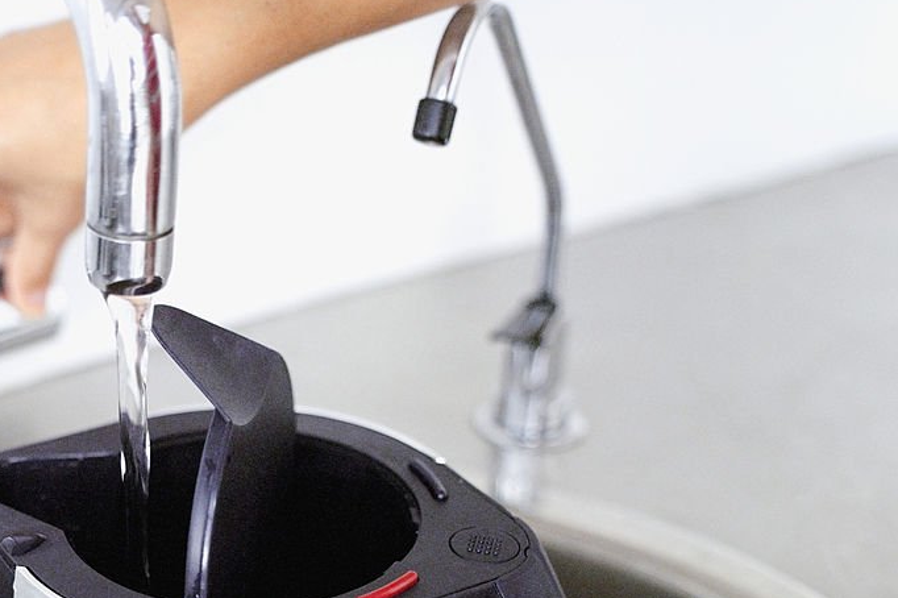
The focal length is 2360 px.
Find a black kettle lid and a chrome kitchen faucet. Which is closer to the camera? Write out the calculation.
Black kettle lid: at (232, 455), depth ≈ 74.9 cm
Chrome kitchen faucet: at (539, 315), depth ≈ 104.8 cm
Depths: 74.9 < 104.8
Closer to the camera: black kettle lid
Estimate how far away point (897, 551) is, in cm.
101.1
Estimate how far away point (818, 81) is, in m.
1.318
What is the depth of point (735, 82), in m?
1.277
